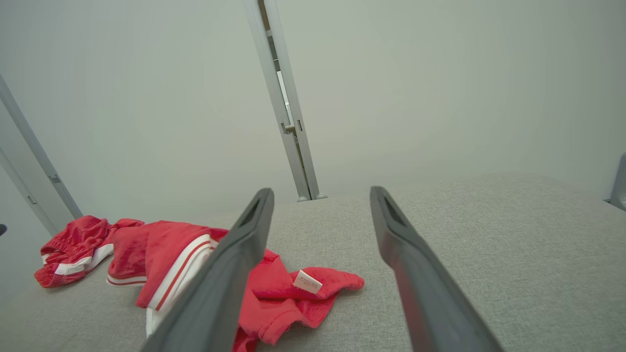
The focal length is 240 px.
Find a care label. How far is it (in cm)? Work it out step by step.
Location: (305, 281)
Endpoints: (296, 277), (319, 289)
Size in pixels = √((319 − 296)² + (289 − 277)²) = 26 px
Real size ≈ 2.7 cm
Depth = focal length × real size / size in pixels = 240 × 2.7 / 26 = 24.9 cm
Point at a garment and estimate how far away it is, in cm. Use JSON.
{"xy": [79, 247], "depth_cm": 45.4}
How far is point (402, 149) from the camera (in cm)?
75.1
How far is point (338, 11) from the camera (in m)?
0.634
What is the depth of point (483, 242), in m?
0.304
